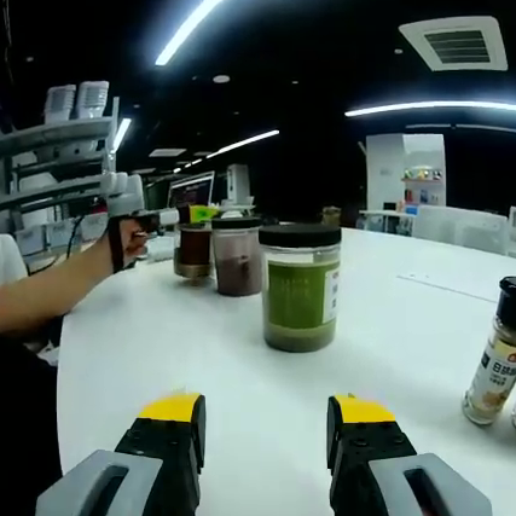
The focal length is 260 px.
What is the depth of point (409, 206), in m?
3.223
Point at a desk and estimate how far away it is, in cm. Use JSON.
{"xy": [236, 375], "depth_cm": 22.1}
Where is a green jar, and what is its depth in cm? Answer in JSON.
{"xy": [300, 288], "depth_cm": 22.9}
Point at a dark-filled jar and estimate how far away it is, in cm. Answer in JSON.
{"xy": [236, 256], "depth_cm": 39.7}
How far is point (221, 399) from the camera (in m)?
0.190
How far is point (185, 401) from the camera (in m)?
0.093
